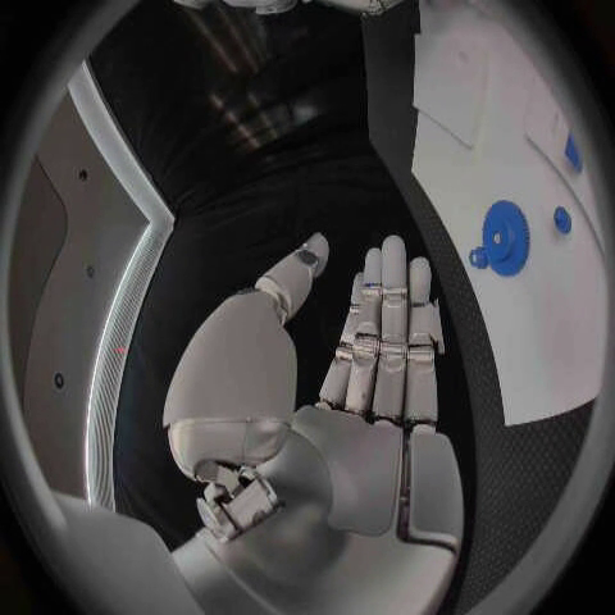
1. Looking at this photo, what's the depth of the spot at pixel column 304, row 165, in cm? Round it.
99 cm
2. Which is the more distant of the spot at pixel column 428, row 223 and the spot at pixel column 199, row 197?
the spot at pixel column 199, row 197
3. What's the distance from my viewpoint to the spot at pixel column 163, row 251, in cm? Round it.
119 cm
